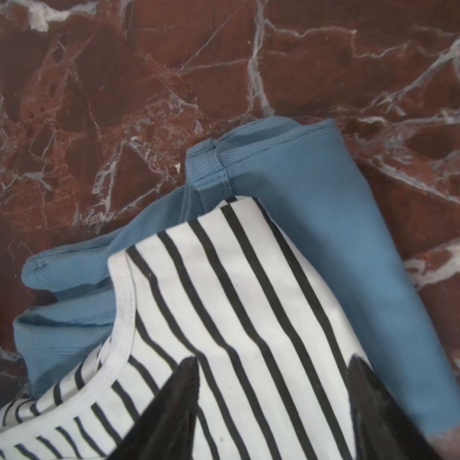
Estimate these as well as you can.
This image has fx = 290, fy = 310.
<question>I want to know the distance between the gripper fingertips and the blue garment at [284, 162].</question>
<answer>9.9 cm</answer>
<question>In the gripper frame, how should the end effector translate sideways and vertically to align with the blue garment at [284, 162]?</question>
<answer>0.7 cm to the right / 3.5 cm up</answer>
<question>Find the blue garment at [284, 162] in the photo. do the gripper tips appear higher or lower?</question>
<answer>lower</answer>
